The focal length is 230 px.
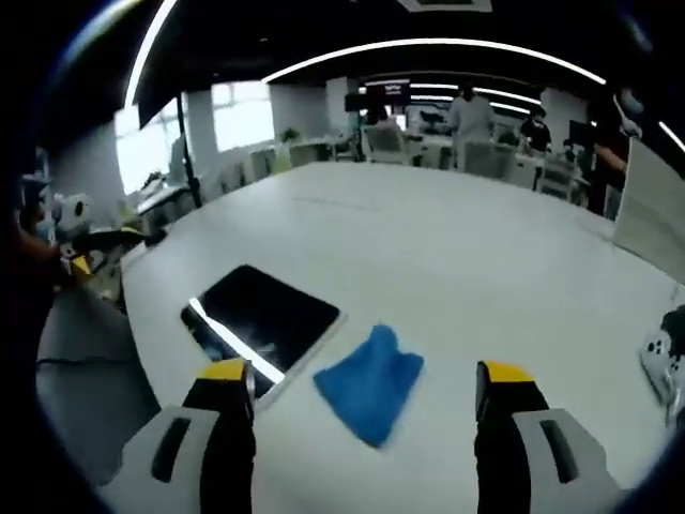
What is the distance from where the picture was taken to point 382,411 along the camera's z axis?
0.159 metres

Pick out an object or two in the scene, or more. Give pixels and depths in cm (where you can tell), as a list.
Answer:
- cloth (371,379): 18.6 cm
- dark rectangular mirror (262,316)
- worktop (450,257): 36.6 cm

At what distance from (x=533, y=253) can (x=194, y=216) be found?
3.431 ft

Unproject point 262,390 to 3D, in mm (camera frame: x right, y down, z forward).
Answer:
(-92, 127, 185)

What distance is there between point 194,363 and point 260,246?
279 millimetres

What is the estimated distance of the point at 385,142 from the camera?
1.970m

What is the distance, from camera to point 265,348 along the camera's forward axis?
0.230 metres

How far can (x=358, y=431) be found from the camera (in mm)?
149

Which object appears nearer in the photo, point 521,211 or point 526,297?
point 526,297

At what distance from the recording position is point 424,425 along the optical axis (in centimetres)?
15.5

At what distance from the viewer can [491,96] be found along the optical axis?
3781 mm

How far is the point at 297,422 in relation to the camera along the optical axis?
0.164 m

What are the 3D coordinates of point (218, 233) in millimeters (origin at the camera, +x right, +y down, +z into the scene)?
(-363, -76, 519)

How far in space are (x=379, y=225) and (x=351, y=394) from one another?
369mm

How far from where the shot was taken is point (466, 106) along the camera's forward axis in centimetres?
164.1

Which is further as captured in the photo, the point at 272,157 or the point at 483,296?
the point at 272,157

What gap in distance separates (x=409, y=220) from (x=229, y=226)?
1.558ft

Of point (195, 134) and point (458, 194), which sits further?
point (195, 134)
